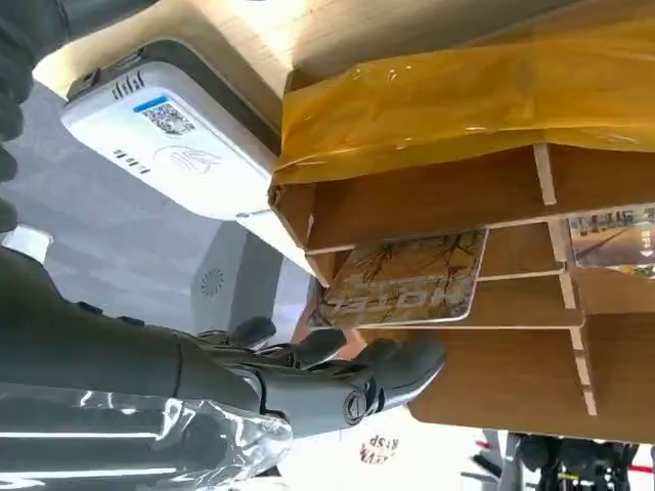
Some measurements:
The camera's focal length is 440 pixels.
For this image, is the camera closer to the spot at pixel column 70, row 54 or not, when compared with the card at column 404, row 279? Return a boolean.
False
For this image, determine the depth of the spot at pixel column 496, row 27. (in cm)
18 cm or so.
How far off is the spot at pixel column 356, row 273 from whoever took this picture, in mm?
Somewhere near 167 mm.
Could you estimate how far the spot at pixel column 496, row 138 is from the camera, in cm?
Estimated at 14 cm.
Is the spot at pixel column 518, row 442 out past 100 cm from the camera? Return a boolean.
True
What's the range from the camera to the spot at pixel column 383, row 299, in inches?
I'd estimate 6 in.
